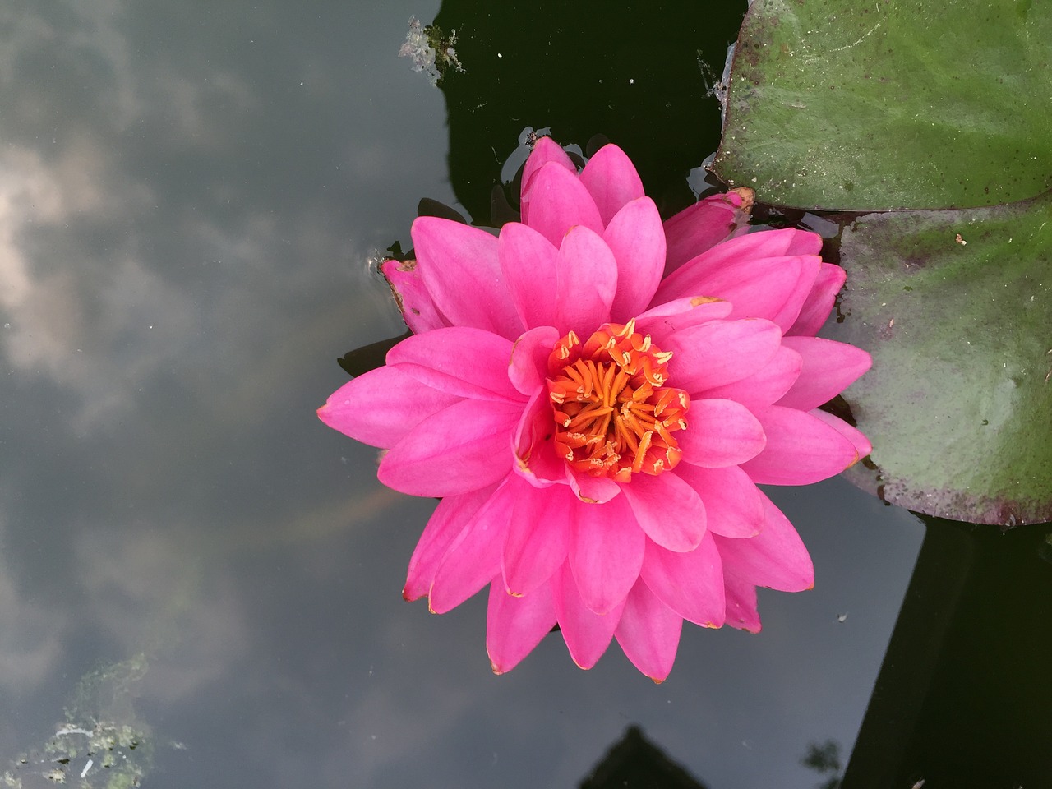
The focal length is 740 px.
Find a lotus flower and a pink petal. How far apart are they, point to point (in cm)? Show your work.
Lotus flower: at (605, 412), depth ≈ 17.6 cm
Pink petal: at (749, 284), depth ≈ 17.1 cm
Gap across the image ≈ 4.4 cm
Depth gap = 17.6 − 17.1 = 0.5 cm
Total distance = √(gap across the image² + depth gap²) = √(4.4² + 0.5²) = 4.4 cm
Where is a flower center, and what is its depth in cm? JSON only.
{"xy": [615, 403], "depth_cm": 18.0}
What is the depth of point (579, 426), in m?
0.18
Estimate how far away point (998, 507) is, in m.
0.23
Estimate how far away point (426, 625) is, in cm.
24.1
